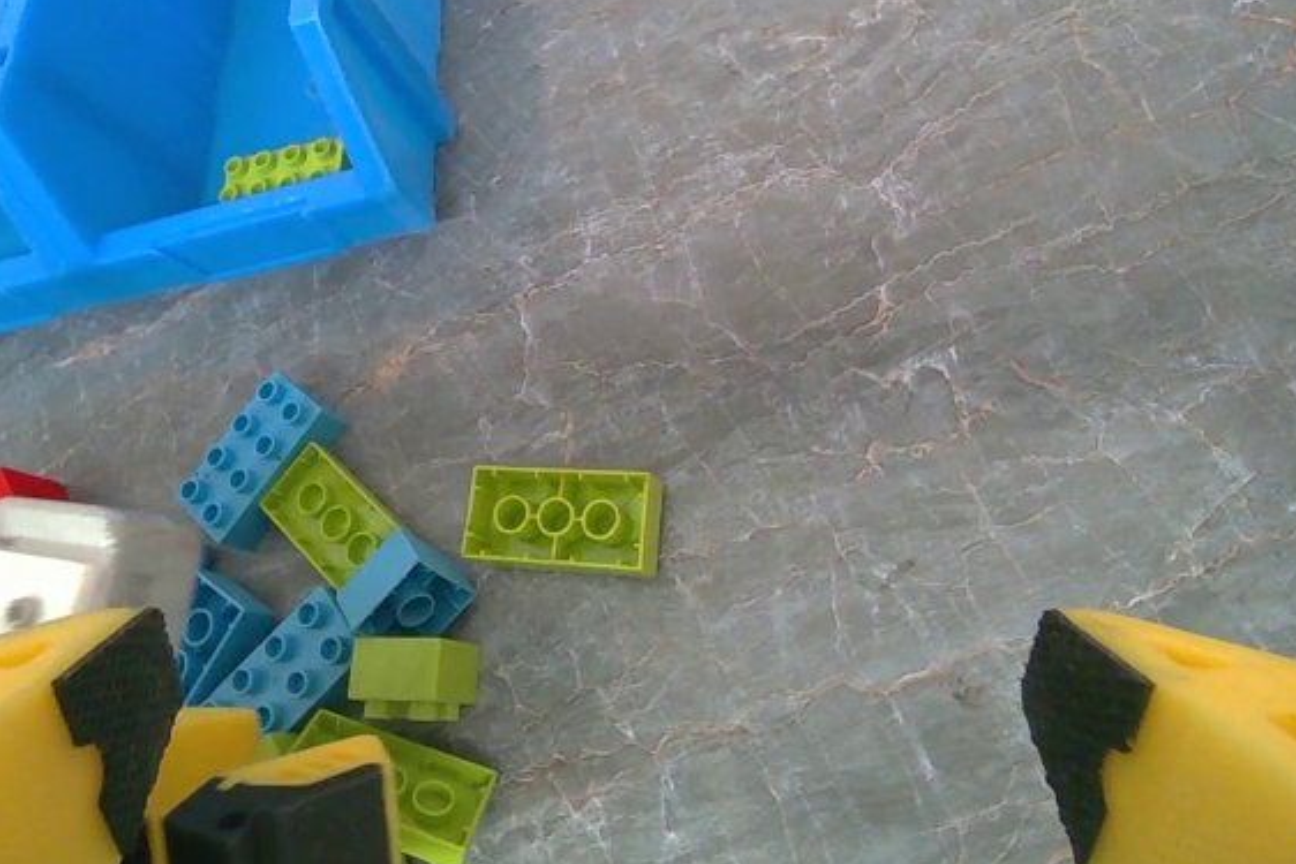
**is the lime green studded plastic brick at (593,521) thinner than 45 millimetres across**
yes

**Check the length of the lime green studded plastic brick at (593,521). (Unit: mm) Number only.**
67

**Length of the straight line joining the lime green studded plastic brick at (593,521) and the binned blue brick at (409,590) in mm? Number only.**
66

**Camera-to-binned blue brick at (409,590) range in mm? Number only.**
301

